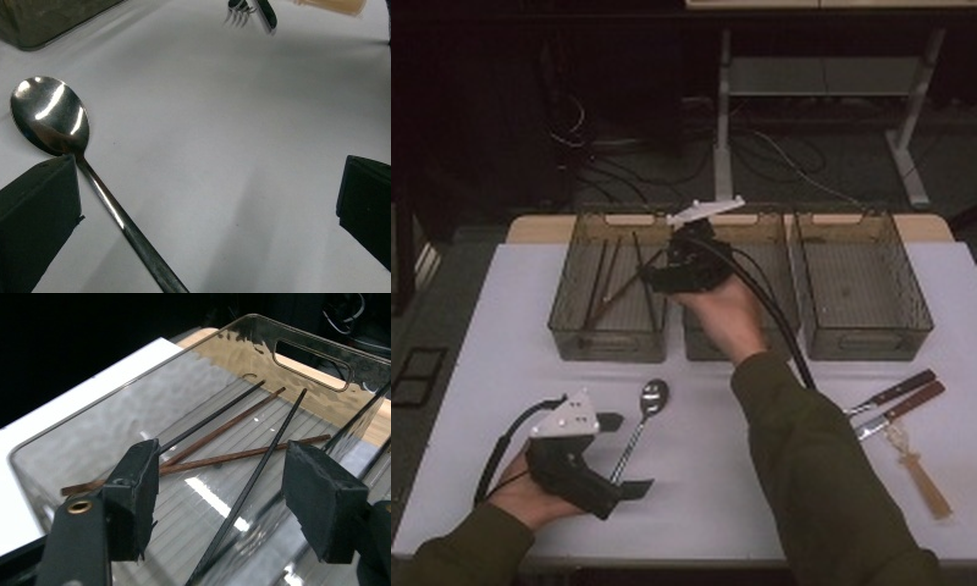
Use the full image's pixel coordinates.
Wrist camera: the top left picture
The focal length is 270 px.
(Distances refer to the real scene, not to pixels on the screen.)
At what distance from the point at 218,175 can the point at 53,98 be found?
10.2cm

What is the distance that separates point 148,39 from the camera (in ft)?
0.738

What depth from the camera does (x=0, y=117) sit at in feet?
0.487

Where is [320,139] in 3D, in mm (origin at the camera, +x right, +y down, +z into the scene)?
(87, -5, 188)

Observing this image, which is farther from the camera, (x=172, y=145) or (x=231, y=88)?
(x=231, y=88)

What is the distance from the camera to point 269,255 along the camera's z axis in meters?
0.130

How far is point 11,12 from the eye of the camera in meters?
0.164

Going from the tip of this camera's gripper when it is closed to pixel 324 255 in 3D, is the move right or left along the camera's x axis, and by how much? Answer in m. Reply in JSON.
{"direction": "right", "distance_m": 0.060}

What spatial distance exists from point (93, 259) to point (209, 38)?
20.6 centimetres

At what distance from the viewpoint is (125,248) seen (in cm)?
11.9

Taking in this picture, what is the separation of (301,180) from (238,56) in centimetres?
12.5

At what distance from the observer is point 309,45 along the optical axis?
271 mm

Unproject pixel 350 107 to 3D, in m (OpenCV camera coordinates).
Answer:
(0.124, -0.031, 0.218)

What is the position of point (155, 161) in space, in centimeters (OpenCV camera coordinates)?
(-2.3, 0.9, 15.1)

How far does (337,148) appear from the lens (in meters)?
0.187

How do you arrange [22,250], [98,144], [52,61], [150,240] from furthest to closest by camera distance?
1. [52,61]
2. [98,144]
3. [150,240]
4. [22,250]

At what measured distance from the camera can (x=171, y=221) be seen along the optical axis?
5.16 inches

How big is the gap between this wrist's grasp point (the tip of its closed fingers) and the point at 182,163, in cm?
4.2

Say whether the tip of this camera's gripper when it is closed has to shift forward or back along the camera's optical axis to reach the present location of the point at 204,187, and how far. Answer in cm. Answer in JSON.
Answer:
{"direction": "forward", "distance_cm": 3.3}

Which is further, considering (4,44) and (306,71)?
(306,71)

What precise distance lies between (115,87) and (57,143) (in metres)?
0.062

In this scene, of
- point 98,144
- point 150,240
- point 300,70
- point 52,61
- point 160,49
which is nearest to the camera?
point 150,240

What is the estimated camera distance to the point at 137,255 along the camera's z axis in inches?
4.65

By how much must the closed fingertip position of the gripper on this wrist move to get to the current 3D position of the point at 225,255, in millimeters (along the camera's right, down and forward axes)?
(9, 44, 12)

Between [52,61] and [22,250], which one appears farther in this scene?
[52,61]

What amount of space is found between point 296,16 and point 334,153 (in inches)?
7.96

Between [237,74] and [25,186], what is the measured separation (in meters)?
0.185
